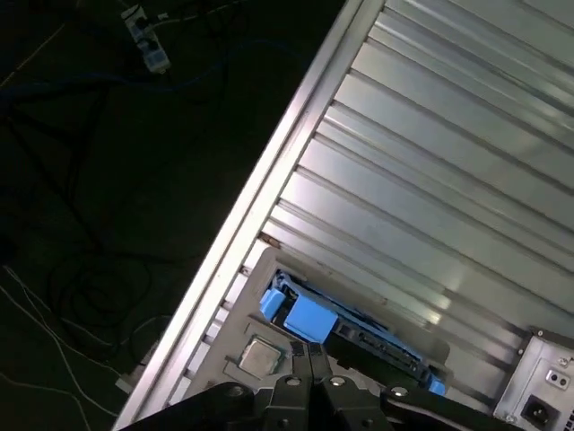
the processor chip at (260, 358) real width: 0.035 m
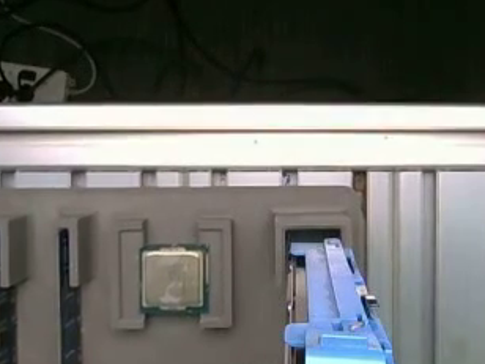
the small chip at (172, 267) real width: 0.034 m
